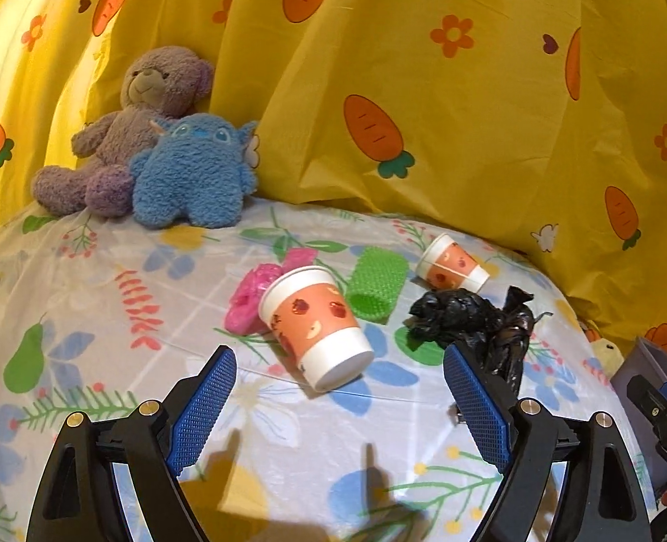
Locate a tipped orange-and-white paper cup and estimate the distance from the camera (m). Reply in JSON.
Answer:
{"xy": [317, 323], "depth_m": 0.202}

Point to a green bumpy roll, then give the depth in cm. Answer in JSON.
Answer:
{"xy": [376, 282], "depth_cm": 30.2}

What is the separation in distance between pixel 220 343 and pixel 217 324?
0.02 m

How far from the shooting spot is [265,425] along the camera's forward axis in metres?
0.18

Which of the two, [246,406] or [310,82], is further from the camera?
[310,82]

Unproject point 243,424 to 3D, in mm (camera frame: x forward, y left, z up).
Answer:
(179, 64, -107)

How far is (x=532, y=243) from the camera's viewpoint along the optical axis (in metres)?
0.43

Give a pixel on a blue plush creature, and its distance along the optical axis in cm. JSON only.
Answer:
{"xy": [194, 171], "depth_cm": 35.4}

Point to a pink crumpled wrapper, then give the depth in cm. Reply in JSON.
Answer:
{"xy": [252, 297], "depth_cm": 23.3}

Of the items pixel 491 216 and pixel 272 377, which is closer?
pixel 272 377

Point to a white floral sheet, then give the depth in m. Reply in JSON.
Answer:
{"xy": [103, 311], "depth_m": 0.221}

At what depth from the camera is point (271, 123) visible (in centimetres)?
38.2

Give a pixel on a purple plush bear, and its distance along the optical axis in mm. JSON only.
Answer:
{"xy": [127, 128], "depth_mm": 383}

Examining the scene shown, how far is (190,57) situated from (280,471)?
615 millimetres

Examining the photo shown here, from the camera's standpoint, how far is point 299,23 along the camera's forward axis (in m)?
0.34

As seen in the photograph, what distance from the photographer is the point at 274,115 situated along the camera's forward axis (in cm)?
37.3

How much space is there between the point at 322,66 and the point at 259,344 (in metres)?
0.34

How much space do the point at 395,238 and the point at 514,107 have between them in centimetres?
28.1

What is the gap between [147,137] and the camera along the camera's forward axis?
0.40 m

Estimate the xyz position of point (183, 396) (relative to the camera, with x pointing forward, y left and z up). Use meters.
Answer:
(0.078, 0.048, -0.039)

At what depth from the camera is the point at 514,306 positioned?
23.2 cm

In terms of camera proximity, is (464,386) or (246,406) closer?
(464,386)

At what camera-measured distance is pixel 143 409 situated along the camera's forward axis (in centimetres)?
6.6
